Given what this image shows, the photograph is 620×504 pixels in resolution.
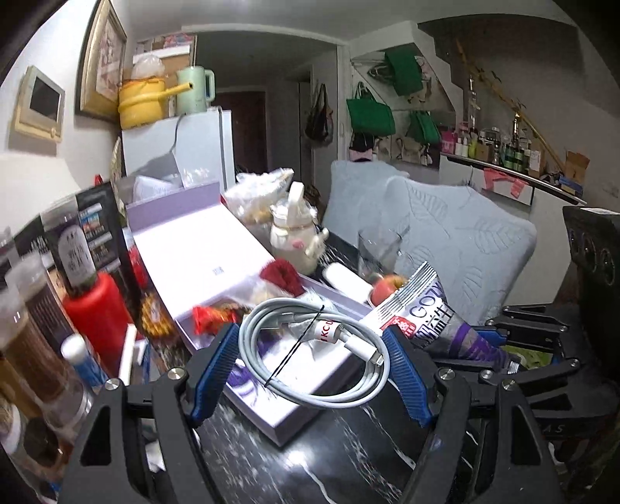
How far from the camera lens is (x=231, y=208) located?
0.525 m

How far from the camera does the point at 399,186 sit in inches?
23.74

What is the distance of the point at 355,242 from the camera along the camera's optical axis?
93.0cm

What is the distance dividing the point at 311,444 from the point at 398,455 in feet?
0.333

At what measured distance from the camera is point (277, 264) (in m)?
0.399

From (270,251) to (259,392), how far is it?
389 mm

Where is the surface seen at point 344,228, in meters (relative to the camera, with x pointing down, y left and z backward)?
(-0.141, -0.153, -0.992)

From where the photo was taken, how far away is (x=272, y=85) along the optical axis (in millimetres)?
3038

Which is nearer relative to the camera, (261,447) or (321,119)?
(261,447)

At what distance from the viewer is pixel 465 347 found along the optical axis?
10.6 centimetres

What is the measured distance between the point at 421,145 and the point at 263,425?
8.958 ft

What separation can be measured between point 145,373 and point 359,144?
2.129 m

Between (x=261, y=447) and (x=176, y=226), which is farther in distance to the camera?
(x=176, y=226)

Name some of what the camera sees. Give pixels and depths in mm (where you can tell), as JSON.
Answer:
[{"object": "red bottle", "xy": [95, 309]}, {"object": "table", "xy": [329, 457], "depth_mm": 195}, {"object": "coiled white cable", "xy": [313, 348]}]

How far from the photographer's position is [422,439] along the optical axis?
0.200 meters

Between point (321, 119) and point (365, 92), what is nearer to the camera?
point (365, 92)

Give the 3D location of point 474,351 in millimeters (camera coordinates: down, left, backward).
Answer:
(51, -94, -104)

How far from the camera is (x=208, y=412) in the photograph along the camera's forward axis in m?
0.067
